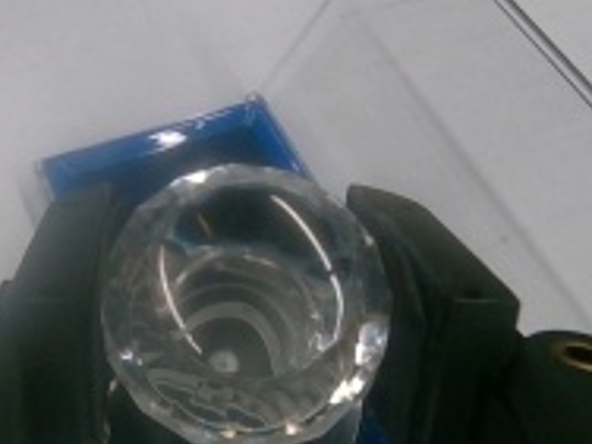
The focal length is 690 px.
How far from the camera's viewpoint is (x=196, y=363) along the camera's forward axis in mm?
83

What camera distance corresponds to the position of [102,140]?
0.804ft

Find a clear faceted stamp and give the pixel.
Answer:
(240, 300)

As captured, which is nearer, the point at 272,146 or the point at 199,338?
the point at 199,338

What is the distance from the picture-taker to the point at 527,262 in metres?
0.27

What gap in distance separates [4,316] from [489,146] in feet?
0.81

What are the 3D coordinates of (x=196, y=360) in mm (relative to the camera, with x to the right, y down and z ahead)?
(-12, 17, 83)

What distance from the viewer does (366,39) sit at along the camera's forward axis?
307 millimetres

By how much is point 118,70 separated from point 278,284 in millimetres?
198

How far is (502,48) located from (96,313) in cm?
28.7

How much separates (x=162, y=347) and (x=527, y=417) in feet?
0.13

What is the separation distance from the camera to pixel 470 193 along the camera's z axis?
27.7cm

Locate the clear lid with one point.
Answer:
(518, 143)

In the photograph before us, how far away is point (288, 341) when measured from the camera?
0.09 metres

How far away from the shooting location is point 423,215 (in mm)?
99

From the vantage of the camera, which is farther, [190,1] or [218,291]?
[190,1]

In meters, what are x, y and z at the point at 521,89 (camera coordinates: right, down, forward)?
(0.094, -0.057, 0.315)

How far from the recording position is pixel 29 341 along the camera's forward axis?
2.84 inches

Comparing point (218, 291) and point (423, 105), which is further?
point (423, 105)
